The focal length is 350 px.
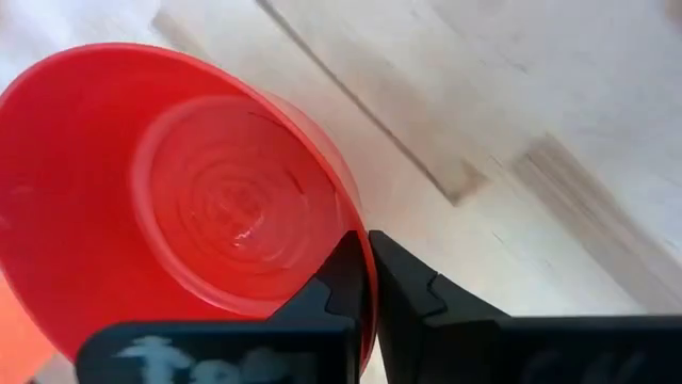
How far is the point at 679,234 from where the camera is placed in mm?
117

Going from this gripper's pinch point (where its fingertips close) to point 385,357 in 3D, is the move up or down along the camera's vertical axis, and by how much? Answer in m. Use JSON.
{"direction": "down", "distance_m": 0.023}

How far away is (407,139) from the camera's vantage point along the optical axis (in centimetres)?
13.7

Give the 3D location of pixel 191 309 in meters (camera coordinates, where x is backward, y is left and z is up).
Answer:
(-0.142, 0.061, -0.049)

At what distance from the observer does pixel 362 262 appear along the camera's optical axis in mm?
82

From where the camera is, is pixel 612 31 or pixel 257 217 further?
pixel 257 217

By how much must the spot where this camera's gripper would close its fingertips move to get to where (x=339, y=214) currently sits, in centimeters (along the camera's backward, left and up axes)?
(-2.5, 1.1, 1.0)

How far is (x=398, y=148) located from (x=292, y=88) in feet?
0.168

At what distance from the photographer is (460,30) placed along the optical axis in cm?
12.1

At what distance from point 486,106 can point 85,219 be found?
15.4 centimetres

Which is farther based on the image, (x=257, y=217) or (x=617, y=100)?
(x=257, y=217)

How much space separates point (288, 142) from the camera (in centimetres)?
13.3

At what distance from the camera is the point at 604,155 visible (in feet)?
0.386

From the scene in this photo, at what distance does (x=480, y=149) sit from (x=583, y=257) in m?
0.056

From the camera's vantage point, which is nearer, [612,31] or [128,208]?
[612,31]

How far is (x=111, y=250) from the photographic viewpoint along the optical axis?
0.136 metres

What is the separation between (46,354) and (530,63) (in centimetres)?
34.7

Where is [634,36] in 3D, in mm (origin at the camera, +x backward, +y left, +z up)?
(-106, -92, 48)

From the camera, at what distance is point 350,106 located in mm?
141

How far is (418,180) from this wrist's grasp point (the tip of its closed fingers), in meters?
0.044

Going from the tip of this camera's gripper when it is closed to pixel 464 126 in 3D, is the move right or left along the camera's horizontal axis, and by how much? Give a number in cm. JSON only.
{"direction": "right", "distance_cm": 3.6}

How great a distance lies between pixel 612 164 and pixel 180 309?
6.69 inches

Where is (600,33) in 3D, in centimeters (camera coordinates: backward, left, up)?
(-10.9, -8.3, 5.0)

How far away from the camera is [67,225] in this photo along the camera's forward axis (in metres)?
0.124
